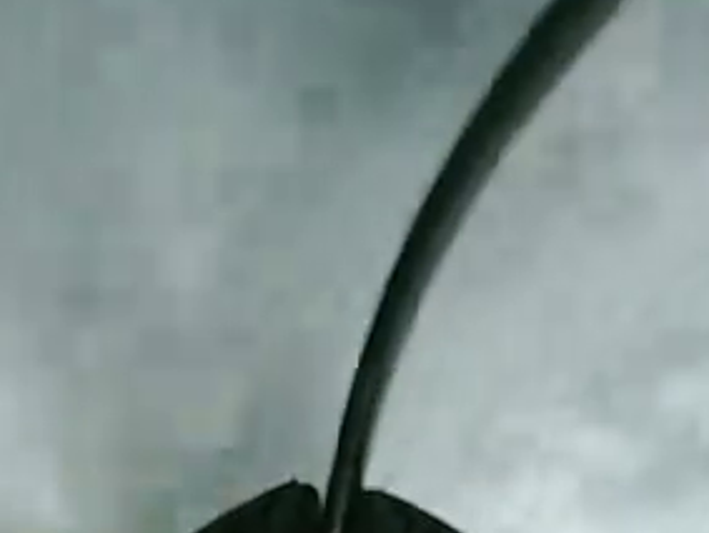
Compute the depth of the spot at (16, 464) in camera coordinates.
Estimated at 21.2cm.

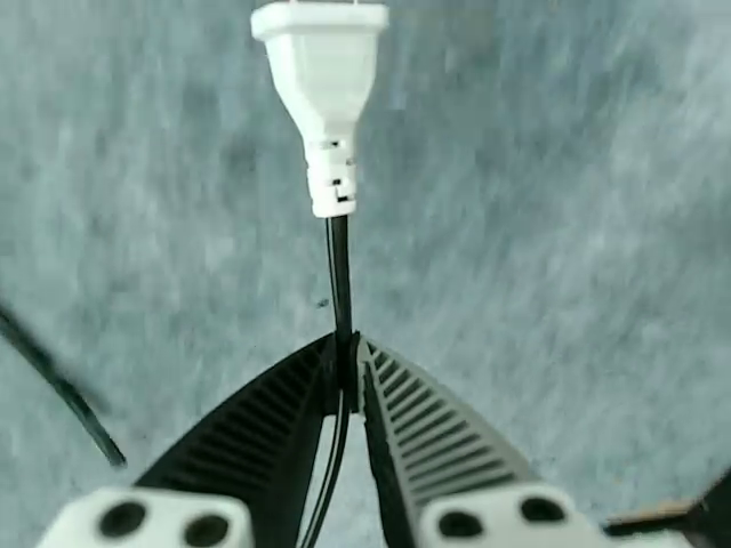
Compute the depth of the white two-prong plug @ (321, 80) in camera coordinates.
Estimated at 10.2cm.

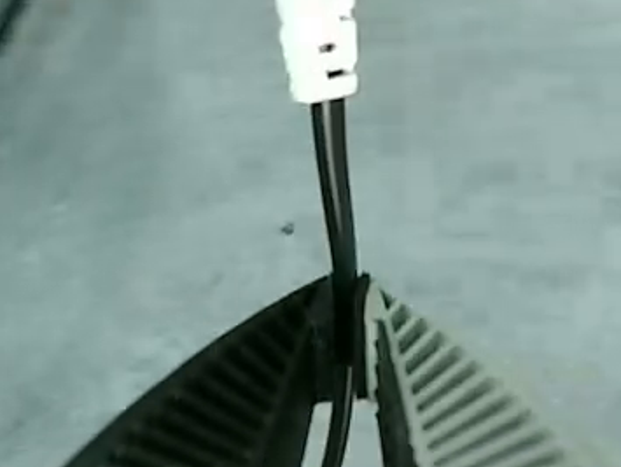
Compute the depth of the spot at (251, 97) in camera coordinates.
Estimated at 16.3cm.

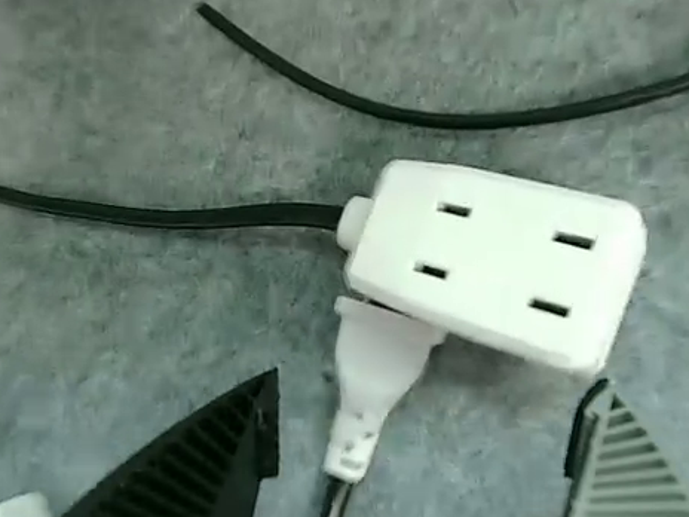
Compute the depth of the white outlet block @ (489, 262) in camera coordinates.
Estimated at 11.1cm.

